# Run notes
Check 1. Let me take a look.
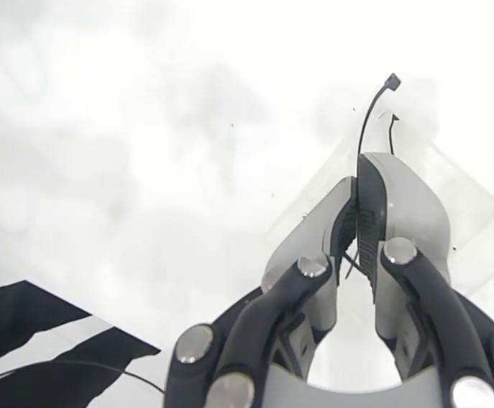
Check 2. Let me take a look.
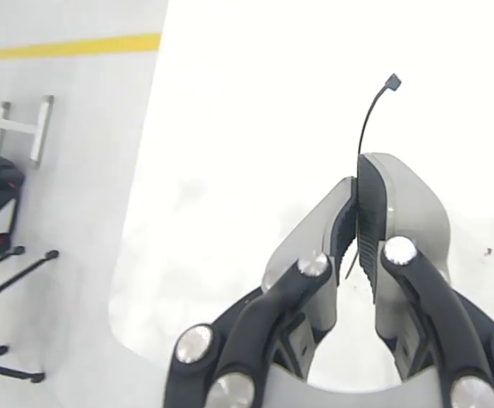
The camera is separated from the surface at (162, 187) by 49.2 cm.
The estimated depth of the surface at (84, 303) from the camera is 210.8 cm.
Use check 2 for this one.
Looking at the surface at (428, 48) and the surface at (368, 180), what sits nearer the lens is the surface at (368, 180).
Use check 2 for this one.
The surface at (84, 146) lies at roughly 226.2 cm from the camera.
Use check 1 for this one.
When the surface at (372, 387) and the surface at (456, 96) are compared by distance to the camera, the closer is the surface at (456, 96).
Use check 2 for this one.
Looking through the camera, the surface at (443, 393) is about 5.4 cm away.
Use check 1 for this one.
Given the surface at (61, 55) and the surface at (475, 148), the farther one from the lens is the surface at (61, 55).
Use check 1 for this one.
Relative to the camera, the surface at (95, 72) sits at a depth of 25.4 cm.
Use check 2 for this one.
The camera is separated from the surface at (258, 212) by 36.6 cm.
